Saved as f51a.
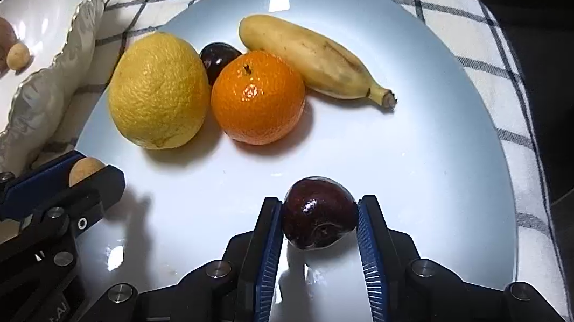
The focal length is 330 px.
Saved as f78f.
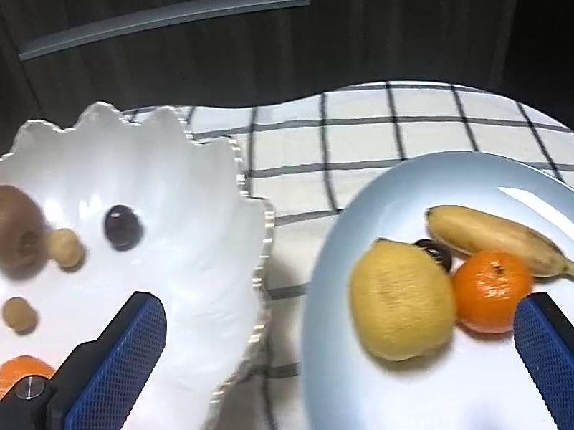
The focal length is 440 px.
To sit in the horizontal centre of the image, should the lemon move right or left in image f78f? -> Left
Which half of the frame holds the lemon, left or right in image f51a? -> Left
